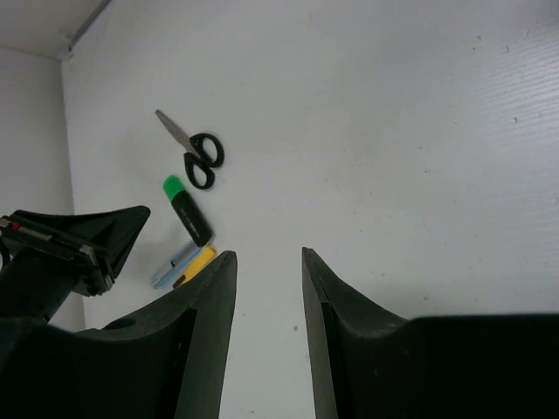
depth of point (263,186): 0.343 m
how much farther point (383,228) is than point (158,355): 0.210 m
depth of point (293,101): 0.316 m
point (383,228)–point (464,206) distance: 0.059 m
